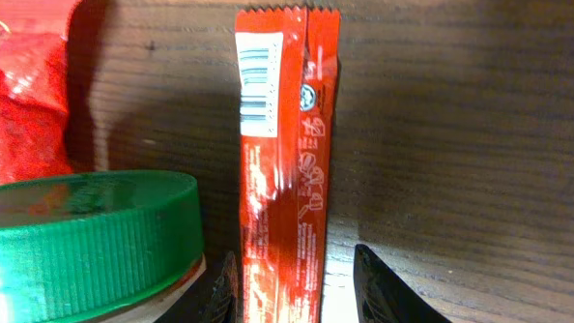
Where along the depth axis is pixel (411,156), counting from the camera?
9.9 centimeters.
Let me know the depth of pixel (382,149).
10.1 centimeters.
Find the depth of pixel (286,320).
10.8 centimeters.
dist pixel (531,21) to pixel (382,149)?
5.3 centimeters.
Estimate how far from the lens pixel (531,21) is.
8.6 centimeters.
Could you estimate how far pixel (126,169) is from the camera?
12.8 centimeters.
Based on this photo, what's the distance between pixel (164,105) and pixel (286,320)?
9.0 centimeters.
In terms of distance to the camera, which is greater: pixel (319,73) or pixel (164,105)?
Pixel (164,105).
